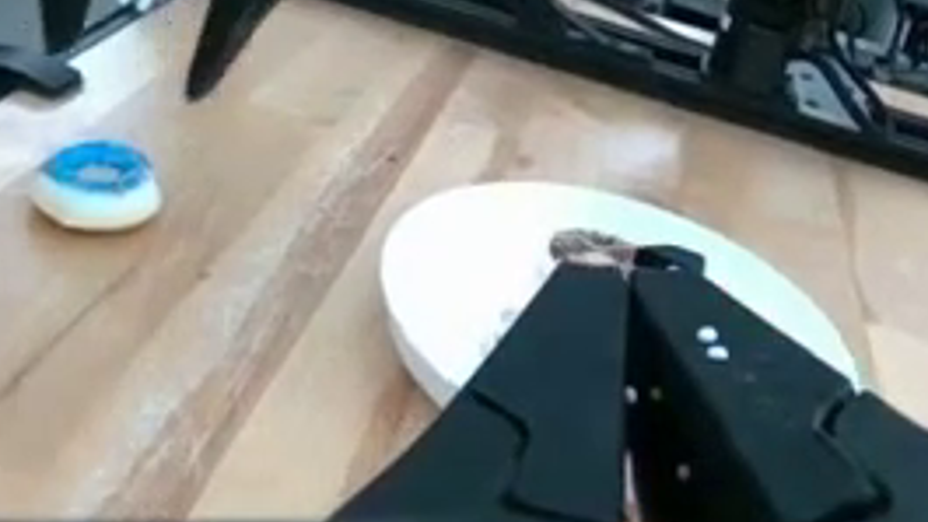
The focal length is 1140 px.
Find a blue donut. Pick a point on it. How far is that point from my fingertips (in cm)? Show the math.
Where the fingertips would meet: at (620, 289), depth ≈ 10.9 cm
Blue donut: at (103, 166), depth ≈ 45.3 cm
Ahead = object depth − fingertip depth = 45.3 − 10.9 = 34.4 cm
Right of the fingertips ≈ -17.3 cm
Down from the fingertips ≈ 0.9 cm
Total distance = √(ahead² + right² + down²) = √(34.4² + (-17.3)² + 0.9²) = 38.5 cm
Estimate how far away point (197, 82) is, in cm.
40.8
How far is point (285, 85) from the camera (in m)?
0.603
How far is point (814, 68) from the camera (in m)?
0.744
